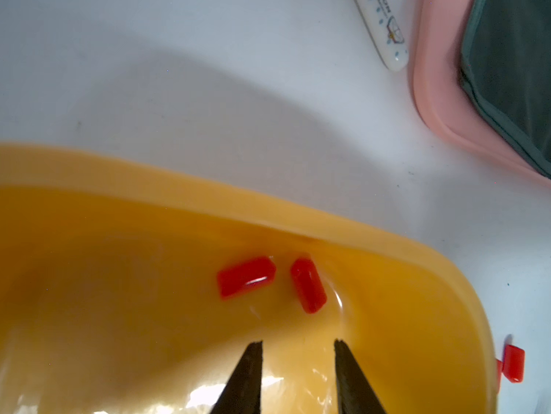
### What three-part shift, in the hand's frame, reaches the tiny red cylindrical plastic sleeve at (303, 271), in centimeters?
right 0, up 1 and forward 3

